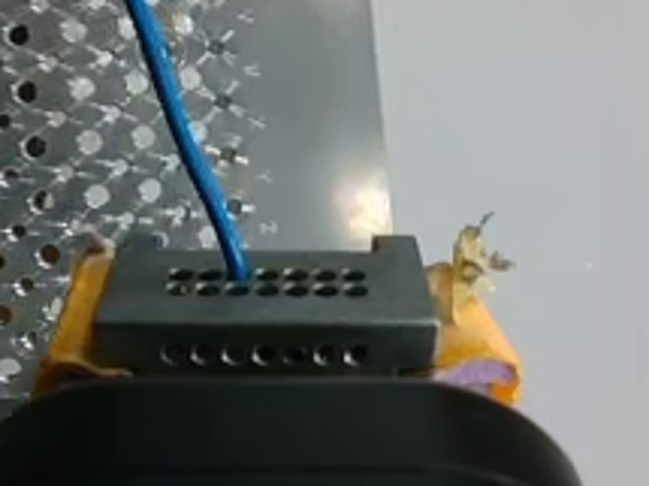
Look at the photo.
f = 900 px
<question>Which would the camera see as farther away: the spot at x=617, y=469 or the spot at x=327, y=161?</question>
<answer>the spot at x=617, y=469</answer>
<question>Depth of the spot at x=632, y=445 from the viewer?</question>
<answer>40.8 cm</answer>
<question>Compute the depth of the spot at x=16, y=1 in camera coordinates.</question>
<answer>31.4 cm</answer>
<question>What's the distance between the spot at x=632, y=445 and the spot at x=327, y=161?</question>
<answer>18.8 cm</answer>
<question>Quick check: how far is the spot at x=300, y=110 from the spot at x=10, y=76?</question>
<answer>10.7 cm</answer>
